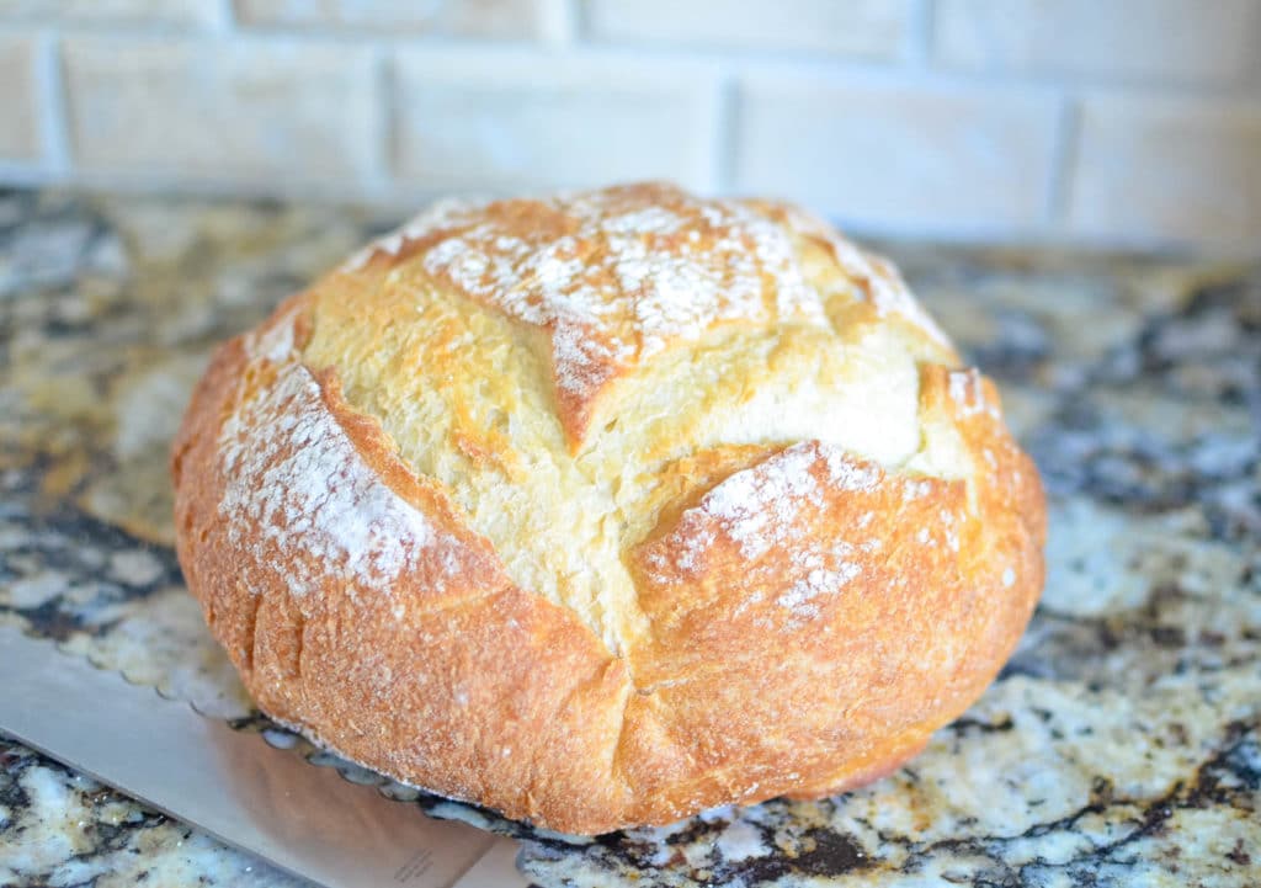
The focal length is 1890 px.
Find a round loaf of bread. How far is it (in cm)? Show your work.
Location: (608, 506)
Edge pixels: (179, 487), (1043, 531)
Span in pixels = sqrt((1043 - 179)^2 + (531 - 487)^2) = 865 px
Real span: about 21.5 cm
Distance from the camera = focal length * real span / span in pixels = 1890 * 21.5 / 865 = 47.0 cm
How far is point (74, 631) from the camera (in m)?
0.524
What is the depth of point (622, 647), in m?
0.455
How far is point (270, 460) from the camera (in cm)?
48.0
